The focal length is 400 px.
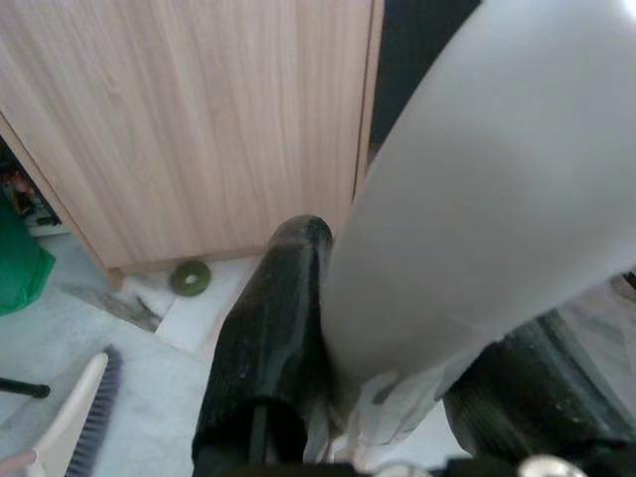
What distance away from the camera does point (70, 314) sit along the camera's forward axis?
899mm

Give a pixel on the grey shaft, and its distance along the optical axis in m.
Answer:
[468,200], 0.064 m

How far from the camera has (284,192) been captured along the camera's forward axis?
31.30 inches

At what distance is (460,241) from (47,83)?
2.248 ft

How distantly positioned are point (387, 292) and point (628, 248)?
3.9 centimetres

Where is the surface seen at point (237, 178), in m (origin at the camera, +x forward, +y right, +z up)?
(0.752, -0.150, 0.110)

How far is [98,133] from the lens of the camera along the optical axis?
63.8cm

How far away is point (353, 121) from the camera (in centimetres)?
69.8

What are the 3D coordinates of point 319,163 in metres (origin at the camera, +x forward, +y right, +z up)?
(0.754, 0.004, 0.139)

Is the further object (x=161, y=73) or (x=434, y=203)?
(x=161, y=73)

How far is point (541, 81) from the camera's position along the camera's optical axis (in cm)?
5.8

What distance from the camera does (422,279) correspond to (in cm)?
7.1

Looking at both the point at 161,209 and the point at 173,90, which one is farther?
the point at 161,209

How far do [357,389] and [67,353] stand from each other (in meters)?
0.951

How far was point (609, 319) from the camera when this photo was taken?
2.976ft

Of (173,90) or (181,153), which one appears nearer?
(173,90)

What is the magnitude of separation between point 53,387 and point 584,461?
3.142ft

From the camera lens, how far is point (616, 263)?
64 millimetres
